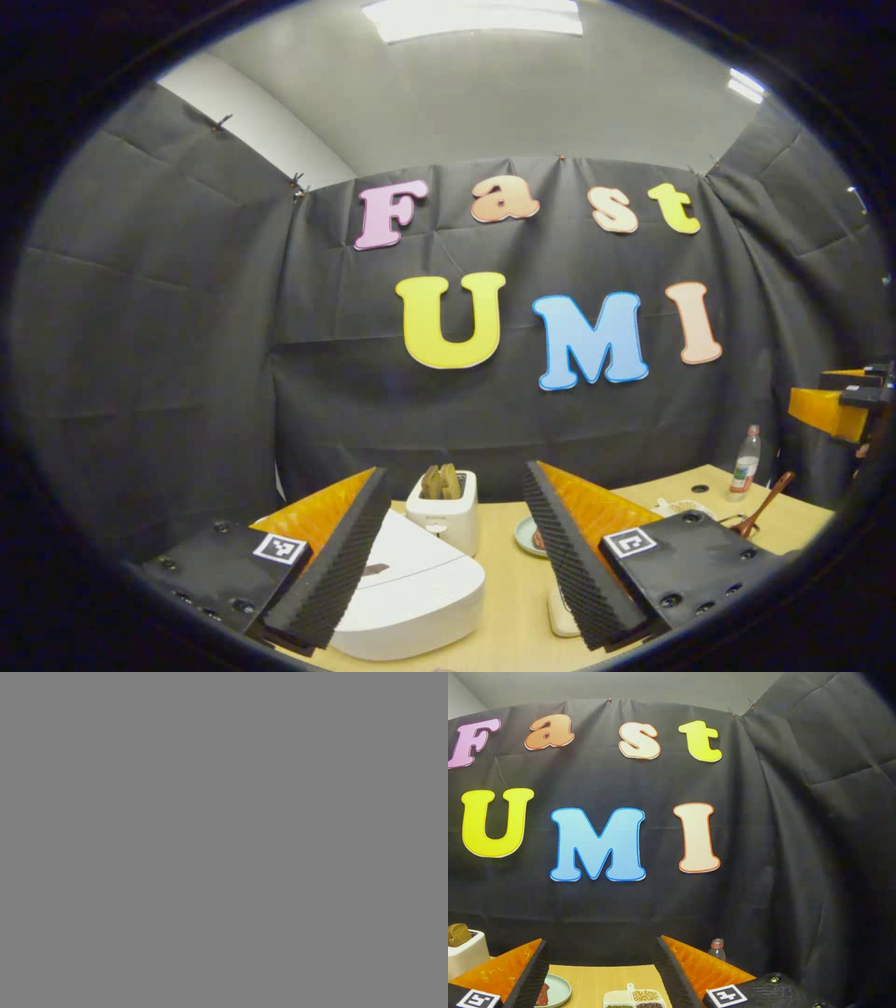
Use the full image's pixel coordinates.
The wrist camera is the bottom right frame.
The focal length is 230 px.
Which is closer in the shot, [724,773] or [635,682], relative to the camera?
[724,773]

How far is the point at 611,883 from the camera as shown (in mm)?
770

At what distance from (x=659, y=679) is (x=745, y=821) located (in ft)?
6.477

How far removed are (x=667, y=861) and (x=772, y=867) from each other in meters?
0.444

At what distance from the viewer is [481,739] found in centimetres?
66.1

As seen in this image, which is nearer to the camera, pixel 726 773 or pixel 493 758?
pixel 493 758

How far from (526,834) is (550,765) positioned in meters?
0.350

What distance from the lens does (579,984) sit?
0.508m

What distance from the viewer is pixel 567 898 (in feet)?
2.329

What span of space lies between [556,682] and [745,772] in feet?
7.511

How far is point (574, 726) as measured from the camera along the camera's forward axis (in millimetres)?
867

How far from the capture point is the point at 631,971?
63.5 centimetres

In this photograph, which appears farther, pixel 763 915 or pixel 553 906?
pixel 763 915

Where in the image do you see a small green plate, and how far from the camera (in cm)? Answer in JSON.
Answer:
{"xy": [554, 991], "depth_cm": 42.6}

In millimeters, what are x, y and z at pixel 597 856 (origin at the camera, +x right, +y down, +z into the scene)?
(-263, 66, 772)

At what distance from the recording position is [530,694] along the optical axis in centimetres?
175.7

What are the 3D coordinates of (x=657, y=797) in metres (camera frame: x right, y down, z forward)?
(-0.052, -0.191, 0.896)

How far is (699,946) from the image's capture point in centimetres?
81.3
